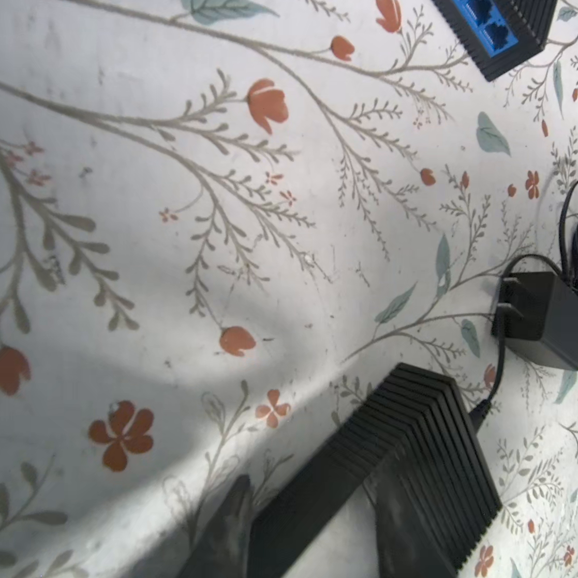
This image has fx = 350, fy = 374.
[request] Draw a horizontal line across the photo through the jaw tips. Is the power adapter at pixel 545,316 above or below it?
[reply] above
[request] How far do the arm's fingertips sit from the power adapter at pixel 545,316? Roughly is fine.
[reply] 142mm
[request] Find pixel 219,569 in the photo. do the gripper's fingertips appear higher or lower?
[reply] higher
